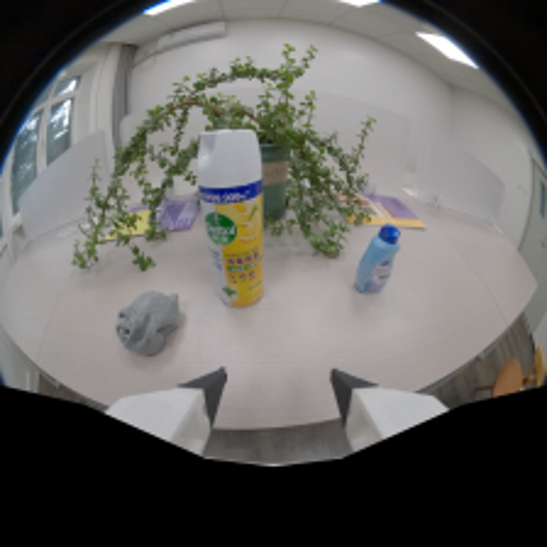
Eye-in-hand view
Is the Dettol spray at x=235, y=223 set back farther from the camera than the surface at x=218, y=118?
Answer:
no
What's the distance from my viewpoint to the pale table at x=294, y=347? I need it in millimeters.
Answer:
239 mm
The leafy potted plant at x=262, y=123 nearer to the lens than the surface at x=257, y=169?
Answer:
no
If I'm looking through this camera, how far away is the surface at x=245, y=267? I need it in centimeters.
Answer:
23.6 cm
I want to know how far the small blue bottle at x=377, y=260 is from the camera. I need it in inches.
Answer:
10.2 in
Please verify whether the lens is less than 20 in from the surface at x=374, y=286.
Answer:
yes
